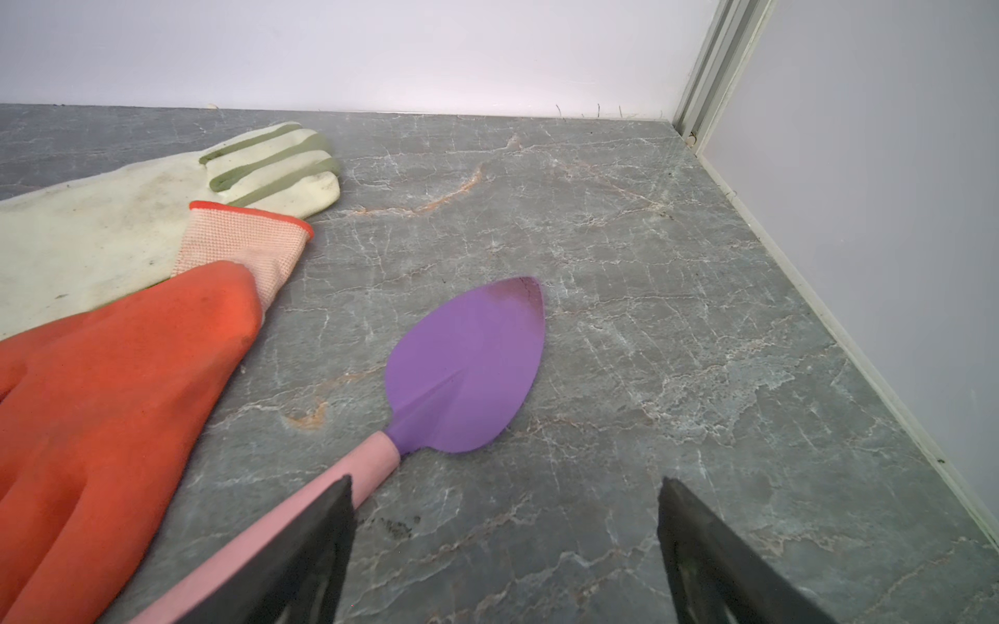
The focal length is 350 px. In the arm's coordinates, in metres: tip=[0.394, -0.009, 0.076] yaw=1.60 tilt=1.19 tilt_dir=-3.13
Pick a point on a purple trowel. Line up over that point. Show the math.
Purple trowel: pixel (463, 362)
Where the gripper would land: (495, 544)
Offset right in the picture ≈ -0.017 m
Offset up in the picture ≈ 0.073 m
Picture right, in the arm's axes = (cos(yaw), sin(yaw)) = (cos(1.60), sin(1.60)) = (-0.029, 1.000)
Picture up, in the arm's axes = (-sin(yaw), cos(yaw)) = (-1.000, -0.029)
Move = offset right × picture right + offset up × picture up = -0.017 × (-0.029, 1.000) + 0.073 × (-1.000, -0.029) = (-0.073, -0.019) m
Target = tip + move = (0.394, -0.009) + (-0.073, -0.019) = (0.321, -0.028) m
Length of the move = √((-0.073)² + (-0.019)²) = 0.075 m
Already lined up (within 0.02 m)? 0.075 ≥ 0.02, so no
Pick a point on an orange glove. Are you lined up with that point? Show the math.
Orange glove: pixel (112, 380)
Where the gripper would land: (495, 544)
Offset right in the picture ≈ -0.169 m
Offset up in the picture ≈ 0.054 m
Picture right, in the arm's axes = (cos(yaw), sin(yaw)) = (cos(1.60), sin(1.60)) = (-0.029, 1.000)
Picture up, in the arm's axes = (-sin(yaw), cos(yaw)) = (-1.000, -0.029)
Move = offset right × picture right + offset up × picture up = -0.169 × (-0.029, 1.000) + 0.054 × (-1.000, -0.029) = (-0.049, -0.171) m
Target = tip + move = (0.394, -0.009) + (-0.049, -0.171) = (0.345, -0.180) m
Length of the move = √((-0.049)² + (-0.171)²) = 0.178 m
Lined up (within 0.02 m)? 0.178 ≥ 0.02, so no
